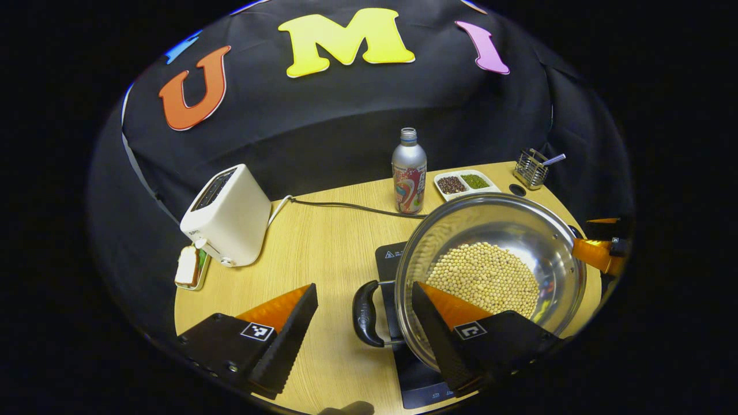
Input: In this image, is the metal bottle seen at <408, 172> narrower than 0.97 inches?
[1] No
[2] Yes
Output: 1
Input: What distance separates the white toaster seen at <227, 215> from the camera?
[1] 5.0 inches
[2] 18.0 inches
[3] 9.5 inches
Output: 3
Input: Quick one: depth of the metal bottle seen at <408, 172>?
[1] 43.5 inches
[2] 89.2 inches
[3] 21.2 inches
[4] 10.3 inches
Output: 4
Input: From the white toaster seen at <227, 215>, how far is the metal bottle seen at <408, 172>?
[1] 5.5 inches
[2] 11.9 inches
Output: 2
